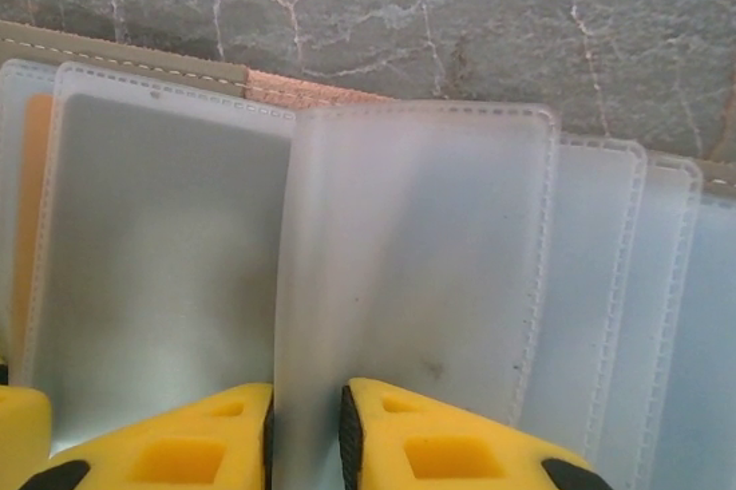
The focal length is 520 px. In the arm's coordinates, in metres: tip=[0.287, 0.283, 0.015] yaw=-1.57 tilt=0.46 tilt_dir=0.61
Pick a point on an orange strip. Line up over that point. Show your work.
Orange strip: pixel (38, 197)
Where the gripper would land: (315, 402)
Error right in the image: about -0.052 m
Error up in the image: about 0.036 m
Image right, in the arm's axes = (cos(yaw), sin(yaw)) = (cos(-1.57), sin(-1.57)) = (0.001, -1.000)
Image up, in the arm's axes = (-sin(yaw), cos(yaw)) = (1.000, 0.001)
Move = error right * image right + error up * image up = -0.052 * (0.001, -1.000) + 0.036 * (1.000, 0.001) = (0.036, 0.052) m
Target = tip + move = (0.287, 0.283) + (0.036, 0.052) = (0.323, 0.335) m
Length of the move = sqrt(0.036^2 + 0.052^2) = 0.063 m
Already lined up (within 0.02 m)? 0.063 >= 0.02, so no
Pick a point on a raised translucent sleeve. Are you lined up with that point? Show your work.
Raised translucent sleeve: pixel (415, 251)
Where the gripper would land: (315, 402)
Error right in the image: about 0.017 m
Error up in the image: about 0.028 m
Image right, in the arm's axes = (cos(yaw), sin(yaw)) = (cos(-1.57), sin(-1.57)) = (0.001, -1.000)
Image up, in the arm's axes = (-sin(yaw), cos(yaw)) = (1.000, 0.001)
Move = error right * image right + error up * image up = 0.017 * (0.001, -1.000) + 0.028 * (1.000, 0.001) = (0.028, -0.017) m
Target = tip + move = (0.287, 0.283) + (0.028, -0.017) = (0.315, 0.266) m
Length of the move = sqrt(0.028^2 + (-0.017)^2) = 0.033 m
Lined up (within 0.02 m)? 0.033 >= 0.02, so no
